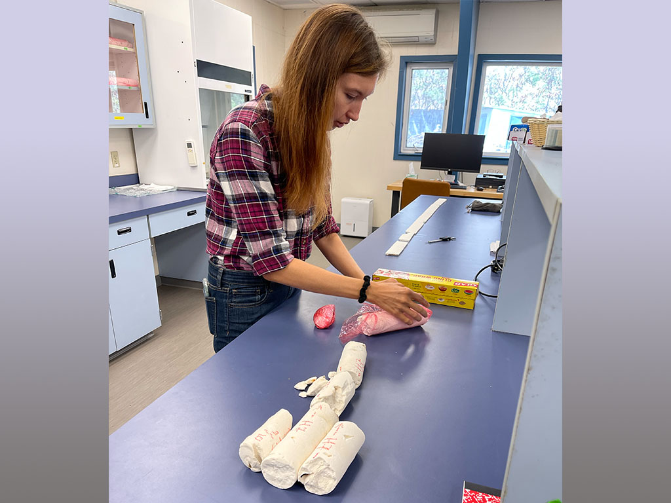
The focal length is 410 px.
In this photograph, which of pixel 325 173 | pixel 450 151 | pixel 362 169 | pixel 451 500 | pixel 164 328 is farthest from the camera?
pixel 362 169

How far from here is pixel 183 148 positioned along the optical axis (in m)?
3.09

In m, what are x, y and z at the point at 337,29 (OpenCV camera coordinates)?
(0.01, -0.55, 1.01)

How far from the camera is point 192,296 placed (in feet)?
11.3

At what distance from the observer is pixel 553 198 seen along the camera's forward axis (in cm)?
38

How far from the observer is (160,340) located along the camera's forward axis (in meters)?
2.69

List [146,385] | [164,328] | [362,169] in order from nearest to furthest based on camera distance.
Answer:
[146,385] → [164,328] → [362,169]

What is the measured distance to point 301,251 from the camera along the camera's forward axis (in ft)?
4.35

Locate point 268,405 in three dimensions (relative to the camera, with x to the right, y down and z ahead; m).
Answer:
(-0.14, 0.32, 0.86)

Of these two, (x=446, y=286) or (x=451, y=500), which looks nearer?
(x=451, y=500)

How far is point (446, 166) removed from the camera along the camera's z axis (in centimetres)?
472

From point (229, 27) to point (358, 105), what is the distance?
2.58 meters

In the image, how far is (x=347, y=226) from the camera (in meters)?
5.55

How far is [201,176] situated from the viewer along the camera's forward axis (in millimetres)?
3107

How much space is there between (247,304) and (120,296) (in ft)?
4.90

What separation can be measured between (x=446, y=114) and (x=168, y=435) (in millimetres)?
5210

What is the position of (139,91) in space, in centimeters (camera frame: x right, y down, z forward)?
(-142, -117, 298)

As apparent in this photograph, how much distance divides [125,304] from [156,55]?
5.97 ft

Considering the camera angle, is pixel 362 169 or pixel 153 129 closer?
pixel 153 129

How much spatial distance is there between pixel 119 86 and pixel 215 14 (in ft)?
2.90

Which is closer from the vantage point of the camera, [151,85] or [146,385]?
[146,385]

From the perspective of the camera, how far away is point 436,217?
278 centimetres

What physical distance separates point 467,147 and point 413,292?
12.7 feet
